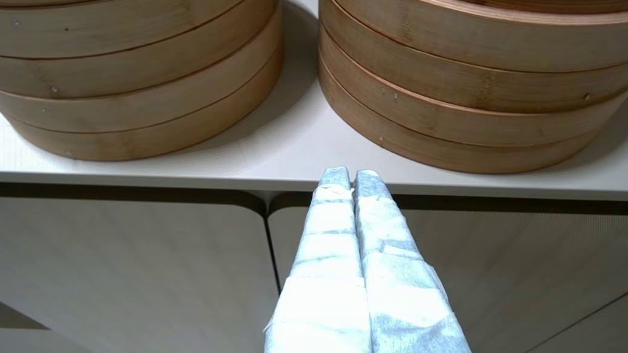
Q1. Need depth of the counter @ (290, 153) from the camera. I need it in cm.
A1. 34 cm.

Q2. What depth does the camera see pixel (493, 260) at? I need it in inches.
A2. Its depth is about 17 in.

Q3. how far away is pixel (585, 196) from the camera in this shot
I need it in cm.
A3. It's about 32 cm away.

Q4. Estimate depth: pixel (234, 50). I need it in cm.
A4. Approximately 31 cm.

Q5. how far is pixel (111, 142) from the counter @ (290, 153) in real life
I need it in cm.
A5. Roughly 14 cm.

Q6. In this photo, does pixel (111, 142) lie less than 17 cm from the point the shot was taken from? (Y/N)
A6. N.

